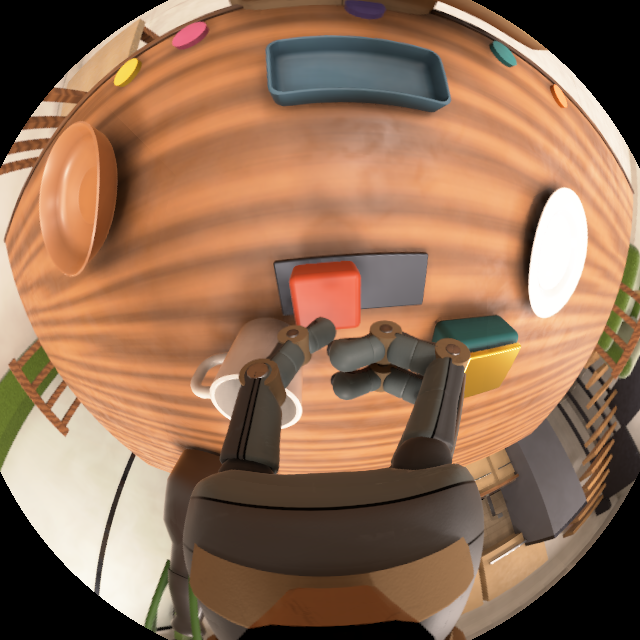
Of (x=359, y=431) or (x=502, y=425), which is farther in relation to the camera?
(x=502, y=425)

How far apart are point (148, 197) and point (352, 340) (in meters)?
0.212

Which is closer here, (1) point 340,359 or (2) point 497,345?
(1) point 340,359

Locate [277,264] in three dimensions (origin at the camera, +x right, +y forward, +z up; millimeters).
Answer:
(-34, 163, 44)

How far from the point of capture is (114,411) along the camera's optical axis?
338 millimetres

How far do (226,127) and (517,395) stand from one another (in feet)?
2.091

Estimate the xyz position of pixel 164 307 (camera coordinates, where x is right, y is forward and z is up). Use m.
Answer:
(-0.167, 0.187, 0.013)

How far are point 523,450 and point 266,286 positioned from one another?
3.012 m

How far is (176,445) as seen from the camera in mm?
386

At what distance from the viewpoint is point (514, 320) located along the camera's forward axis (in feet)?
0.666

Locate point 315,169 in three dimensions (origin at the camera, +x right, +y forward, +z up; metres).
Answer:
(-0.003, 0.130, 0.111)

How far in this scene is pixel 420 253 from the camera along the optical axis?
159 millimetres

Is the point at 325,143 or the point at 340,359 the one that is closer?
the point at 340,359

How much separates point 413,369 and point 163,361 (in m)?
0.292

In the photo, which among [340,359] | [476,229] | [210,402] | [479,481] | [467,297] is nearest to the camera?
[340,359]

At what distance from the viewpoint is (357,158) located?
0.125 meters

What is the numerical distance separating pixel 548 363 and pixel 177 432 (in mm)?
822

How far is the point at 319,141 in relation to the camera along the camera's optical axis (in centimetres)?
11.8

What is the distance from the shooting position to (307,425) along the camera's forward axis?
0.971ft

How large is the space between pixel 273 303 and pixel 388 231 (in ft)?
0.383

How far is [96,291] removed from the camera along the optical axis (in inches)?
6.69

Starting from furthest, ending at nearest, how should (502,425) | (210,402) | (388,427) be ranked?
(502,425) → (388,427) → (210,402)

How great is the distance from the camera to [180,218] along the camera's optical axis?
142 millimetres
